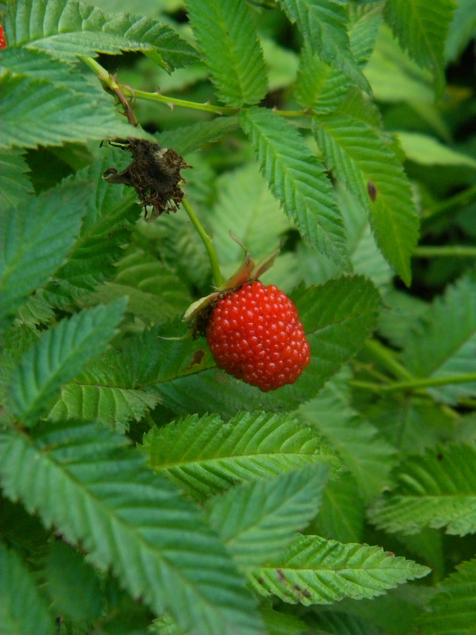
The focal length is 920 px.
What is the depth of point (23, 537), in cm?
15.9
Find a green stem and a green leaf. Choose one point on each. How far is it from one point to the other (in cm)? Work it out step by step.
Green stem: at (205, 243), depth ≈ 17.6 cm
Green leaf: at (326, 339), depth ≈ 18.8 cm
Offset in the image plane ≈ 3.0 cm
Depth offset = 18.8 - 17.6 = 1.2 cm
Total distance = √(offset in the image plane² + depth offset²) = √(3.0² + 1.2²) = 3.2 cm
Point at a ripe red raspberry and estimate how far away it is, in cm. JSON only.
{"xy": [258, 337], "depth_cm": 17.0}
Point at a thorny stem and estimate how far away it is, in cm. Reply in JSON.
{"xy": [165, 99], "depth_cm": 18.0}
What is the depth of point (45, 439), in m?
0.132
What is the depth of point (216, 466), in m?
0.158
